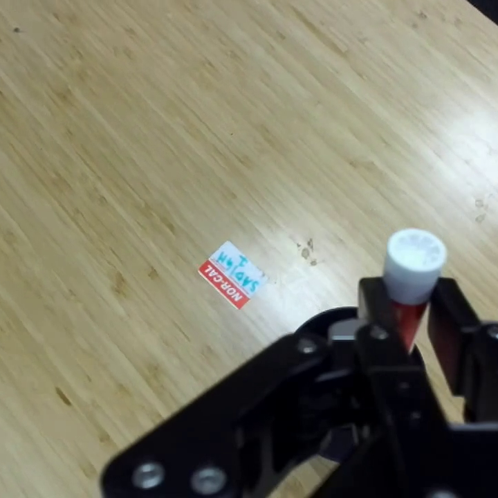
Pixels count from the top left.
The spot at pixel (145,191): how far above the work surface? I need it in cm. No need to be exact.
Its height is 0 centimetres.
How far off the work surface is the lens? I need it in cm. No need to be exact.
It's 42 centimetres up.
